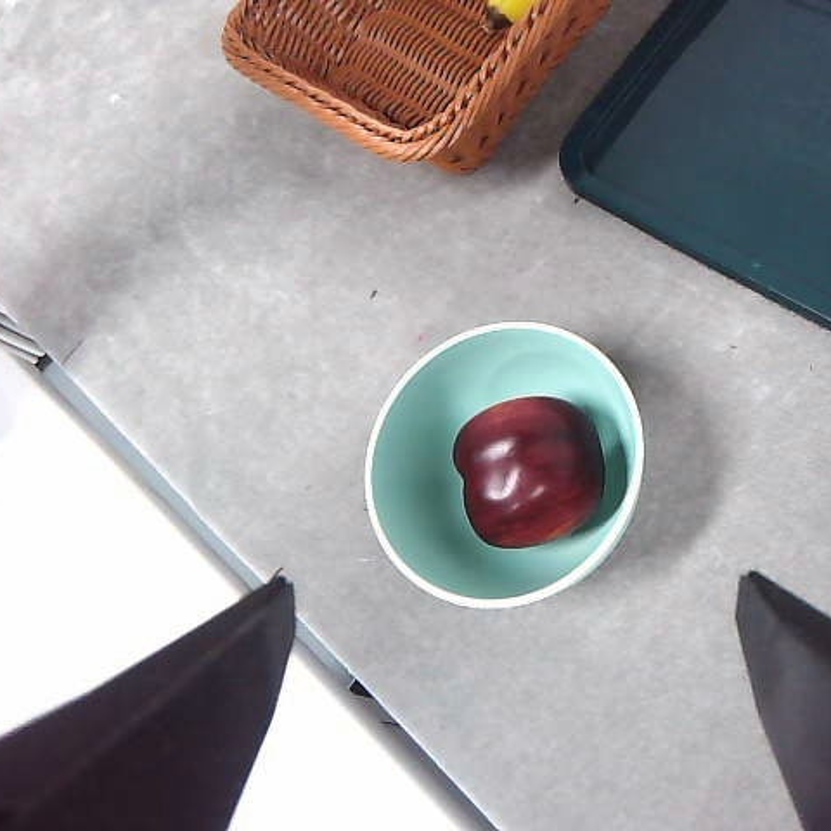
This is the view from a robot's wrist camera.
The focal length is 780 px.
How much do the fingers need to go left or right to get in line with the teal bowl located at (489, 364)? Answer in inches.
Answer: 0.5 in to the left
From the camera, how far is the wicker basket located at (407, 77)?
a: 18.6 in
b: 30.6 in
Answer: a
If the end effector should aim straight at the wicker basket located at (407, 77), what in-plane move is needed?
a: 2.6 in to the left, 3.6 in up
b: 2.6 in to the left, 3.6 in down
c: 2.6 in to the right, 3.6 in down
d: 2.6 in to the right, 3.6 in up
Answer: a
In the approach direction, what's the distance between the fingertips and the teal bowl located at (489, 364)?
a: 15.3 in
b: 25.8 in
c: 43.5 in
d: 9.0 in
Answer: d
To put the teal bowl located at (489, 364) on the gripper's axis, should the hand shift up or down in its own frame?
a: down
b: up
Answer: a
